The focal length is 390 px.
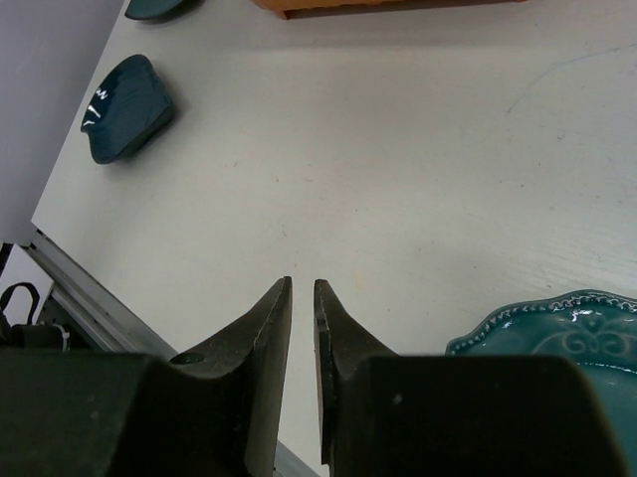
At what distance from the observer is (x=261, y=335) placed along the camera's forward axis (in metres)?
0.090

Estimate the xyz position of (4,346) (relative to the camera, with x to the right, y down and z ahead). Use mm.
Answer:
(-355, 115, 435)

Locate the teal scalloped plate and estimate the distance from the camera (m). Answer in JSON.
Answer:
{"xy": [557, 338], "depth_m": 0.212}

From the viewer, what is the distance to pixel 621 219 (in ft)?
0.734

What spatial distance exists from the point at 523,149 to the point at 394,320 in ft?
0.485

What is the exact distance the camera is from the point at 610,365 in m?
0.201

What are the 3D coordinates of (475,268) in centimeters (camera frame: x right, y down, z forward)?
(10.5, 1.6, 26.2)

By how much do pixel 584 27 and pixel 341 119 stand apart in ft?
0.612

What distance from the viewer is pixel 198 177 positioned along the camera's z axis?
0.448 meters

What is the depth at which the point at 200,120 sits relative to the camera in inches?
18.59

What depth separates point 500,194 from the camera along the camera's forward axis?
0.264m

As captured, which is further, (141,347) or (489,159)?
(141,347)

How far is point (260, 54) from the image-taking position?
43.9 centimetres

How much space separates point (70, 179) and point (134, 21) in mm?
282

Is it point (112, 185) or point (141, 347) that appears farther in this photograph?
point (112, 185)

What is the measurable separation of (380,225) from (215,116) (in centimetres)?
26.4

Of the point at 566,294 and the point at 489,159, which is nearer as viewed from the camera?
the point at 566,294

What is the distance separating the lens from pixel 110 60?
2.137ft
